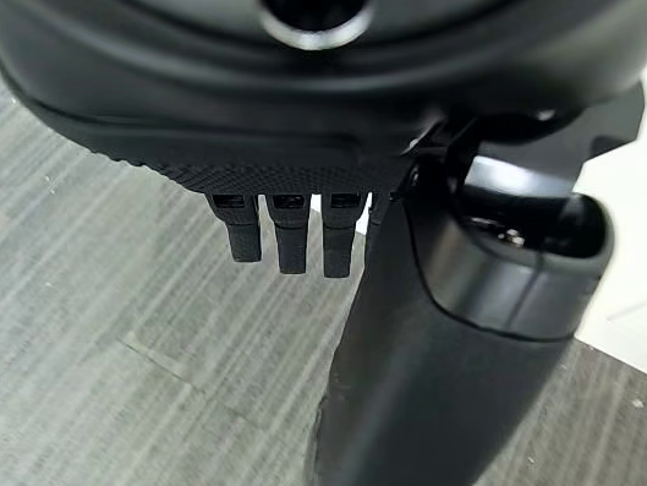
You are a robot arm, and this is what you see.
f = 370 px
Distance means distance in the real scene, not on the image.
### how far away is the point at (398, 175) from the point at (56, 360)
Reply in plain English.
The distance separating the point at (56, 360) and the point at (398, 175) is roughly 609 mm.

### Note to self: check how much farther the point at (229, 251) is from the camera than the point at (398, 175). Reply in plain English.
The range offset of the point at (229, 251) beyond the point at (398, 175) is 498 mm.

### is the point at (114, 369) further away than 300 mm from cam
Yes

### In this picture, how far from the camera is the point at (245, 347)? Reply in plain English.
Along the camera's viewing axis, the point at (245, 347) is 540 mm out.

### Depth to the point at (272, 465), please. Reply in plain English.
The z-distance from the camera to the point at (272, 465) is 492 mm.

